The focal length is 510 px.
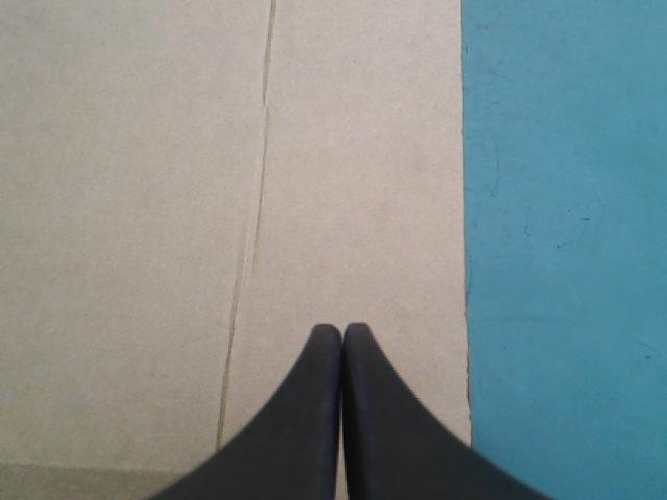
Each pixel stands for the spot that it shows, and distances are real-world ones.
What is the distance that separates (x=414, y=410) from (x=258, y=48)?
23.6 centimetres

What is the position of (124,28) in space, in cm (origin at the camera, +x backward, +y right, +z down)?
(-28.2, -11.3, -10.7)

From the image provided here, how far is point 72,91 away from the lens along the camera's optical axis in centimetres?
27.1

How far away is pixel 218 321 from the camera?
0.754ft

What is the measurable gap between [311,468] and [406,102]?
8.76 inches

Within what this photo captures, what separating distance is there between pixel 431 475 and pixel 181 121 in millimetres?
233

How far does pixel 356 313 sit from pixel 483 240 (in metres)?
0.068

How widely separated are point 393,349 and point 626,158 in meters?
0.146

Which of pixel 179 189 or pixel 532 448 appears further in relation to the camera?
pixel 179 189

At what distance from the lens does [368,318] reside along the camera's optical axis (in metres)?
0.228

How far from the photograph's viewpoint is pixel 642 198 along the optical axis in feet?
0.797

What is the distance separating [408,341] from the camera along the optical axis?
0.225 meters

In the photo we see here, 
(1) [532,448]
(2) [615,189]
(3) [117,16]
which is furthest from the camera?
(3) [117,16]

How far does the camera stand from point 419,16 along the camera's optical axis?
28.0cm

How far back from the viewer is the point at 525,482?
20.8cm

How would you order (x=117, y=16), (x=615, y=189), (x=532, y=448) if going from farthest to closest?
(x=117, y=16) → (x=615, y=189) → (x=532, y=448)

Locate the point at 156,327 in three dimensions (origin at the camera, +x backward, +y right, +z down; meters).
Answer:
(-0.230, -0.078, 0.045)

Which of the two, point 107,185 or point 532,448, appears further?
point 107,185

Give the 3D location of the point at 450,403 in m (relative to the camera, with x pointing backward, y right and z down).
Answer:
(-0.217, 0.049, 0.074)

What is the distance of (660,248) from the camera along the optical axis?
0.772ft

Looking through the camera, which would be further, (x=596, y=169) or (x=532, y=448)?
(x=596, y=169)

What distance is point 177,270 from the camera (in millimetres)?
238

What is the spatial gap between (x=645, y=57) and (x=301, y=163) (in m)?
0.185
